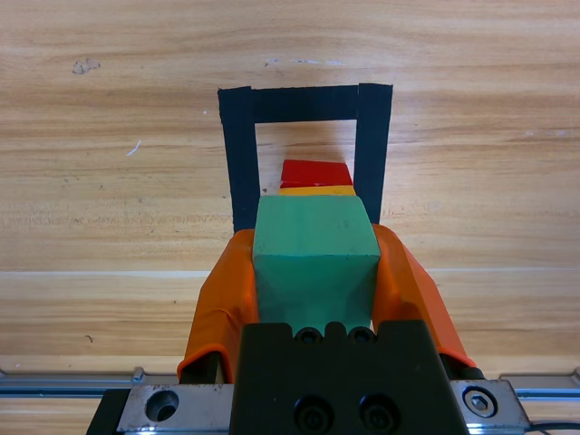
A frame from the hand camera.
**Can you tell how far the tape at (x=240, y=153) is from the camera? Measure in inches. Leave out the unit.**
9.0

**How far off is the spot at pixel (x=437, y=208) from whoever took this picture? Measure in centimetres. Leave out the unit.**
24.2

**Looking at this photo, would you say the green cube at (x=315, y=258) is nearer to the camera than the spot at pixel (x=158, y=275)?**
yes

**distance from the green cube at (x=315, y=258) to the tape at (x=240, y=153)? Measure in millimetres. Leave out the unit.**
131

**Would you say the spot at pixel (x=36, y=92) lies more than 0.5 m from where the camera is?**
no

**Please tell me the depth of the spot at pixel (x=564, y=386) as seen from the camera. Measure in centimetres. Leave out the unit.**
30.3

